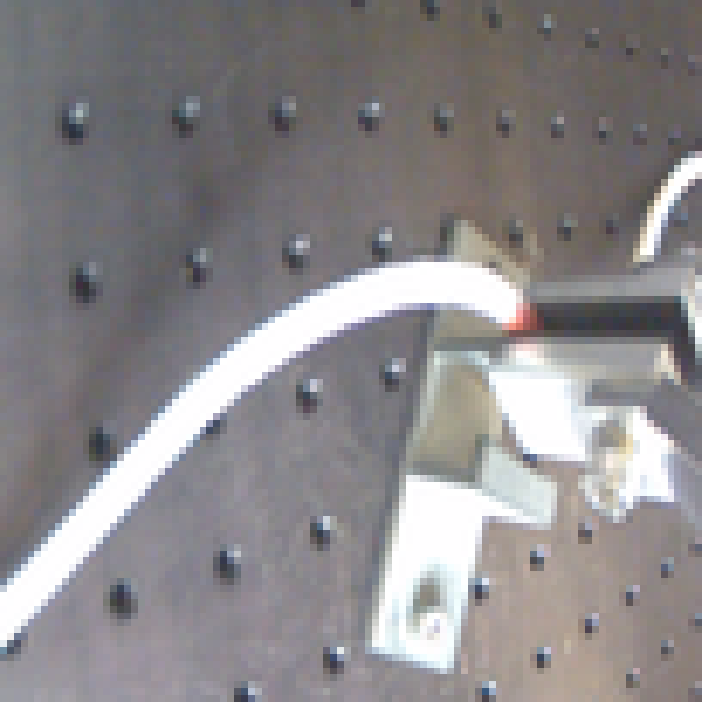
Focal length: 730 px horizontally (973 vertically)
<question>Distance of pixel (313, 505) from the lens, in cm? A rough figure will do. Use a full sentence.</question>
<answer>The z-distance from the camera to pixel (313, 505) is 17 cm.</answer>
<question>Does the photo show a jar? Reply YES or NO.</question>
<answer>NO.</answer>
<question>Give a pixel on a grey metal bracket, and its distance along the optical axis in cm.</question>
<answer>(471, 485), 16 cm</answer>
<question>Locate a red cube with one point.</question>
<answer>I don't see any red cube in this image.</answer>
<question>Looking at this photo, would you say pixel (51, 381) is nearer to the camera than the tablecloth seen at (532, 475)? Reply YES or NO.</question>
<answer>No tablecloth in view, so I can't say.</answer>
